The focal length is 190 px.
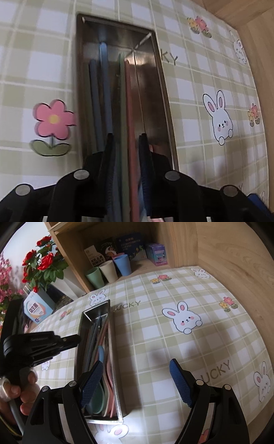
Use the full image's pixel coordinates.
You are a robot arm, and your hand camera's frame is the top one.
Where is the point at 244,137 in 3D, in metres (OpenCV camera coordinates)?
(0.226, 0.060, 0.357)

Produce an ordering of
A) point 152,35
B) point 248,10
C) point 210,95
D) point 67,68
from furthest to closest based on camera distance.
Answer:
point 248,10 → point 210,95 → point 152,35 → point 67,68

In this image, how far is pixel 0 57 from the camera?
14.7cm

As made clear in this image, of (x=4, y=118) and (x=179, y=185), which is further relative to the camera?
(x=4, y=118)

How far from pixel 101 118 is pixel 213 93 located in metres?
0.224

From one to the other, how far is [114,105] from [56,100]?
61 mm

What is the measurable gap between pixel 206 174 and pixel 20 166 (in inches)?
9.55

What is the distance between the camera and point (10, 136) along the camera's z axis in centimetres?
14.1

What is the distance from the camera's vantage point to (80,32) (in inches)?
6.27

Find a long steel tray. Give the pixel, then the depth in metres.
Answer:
(166, 100), 0.196 metres

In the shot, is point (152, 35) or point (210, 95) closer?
point (152, 35)

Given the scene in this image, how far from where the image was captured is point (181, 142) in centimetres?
25.0

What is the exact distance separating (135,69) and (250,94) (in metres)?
0.347

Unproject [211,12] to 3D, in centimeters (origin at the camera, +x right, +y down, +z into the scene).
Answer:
(21.0, -26.3, 44.8)

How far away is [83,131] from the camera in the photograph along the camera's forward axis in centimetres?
14.5

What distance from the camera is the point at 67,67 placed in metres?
0.186

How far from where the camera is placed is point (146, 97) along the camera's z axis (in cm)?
21.9

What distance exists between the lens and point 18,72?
6.12 inches
